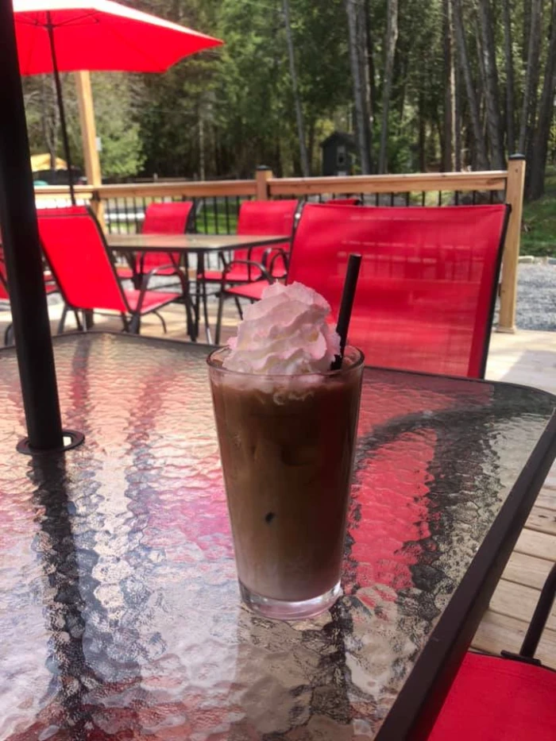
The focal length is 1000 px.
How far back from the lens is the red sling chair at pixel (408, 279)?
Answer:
250.5 centimeters
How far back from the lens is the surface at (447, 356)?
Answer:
249.8 centimeters
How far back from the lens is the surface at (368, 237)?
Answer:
252.3 centimeters
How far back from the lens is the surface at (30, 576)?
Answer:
170.6 centimeters
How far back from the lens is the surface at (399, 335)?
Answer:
254.3 centimeters
